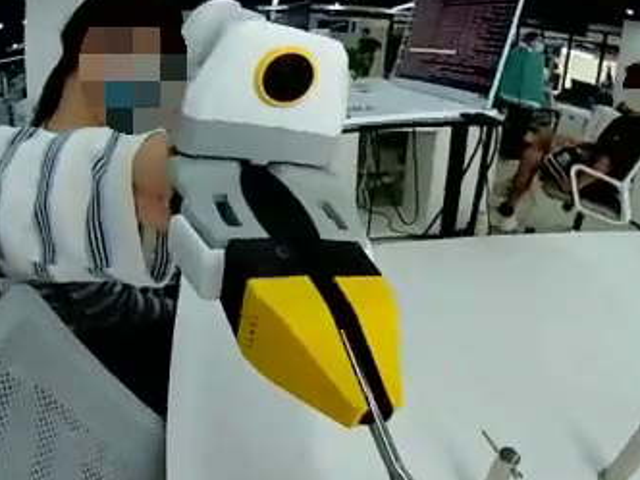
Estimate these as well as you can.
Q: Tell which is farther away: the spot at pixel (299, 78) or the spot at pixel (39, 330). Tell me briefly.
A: My answer is the spot at pixel (39, 330).
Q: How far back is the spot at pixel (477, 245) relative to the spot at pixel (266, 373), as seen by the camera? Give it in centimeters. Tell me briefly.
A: The gap is 43 cm.
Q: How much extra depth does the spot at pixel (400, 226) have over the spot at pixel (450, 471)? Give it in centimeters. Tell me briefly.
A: The gap is 211 cm.
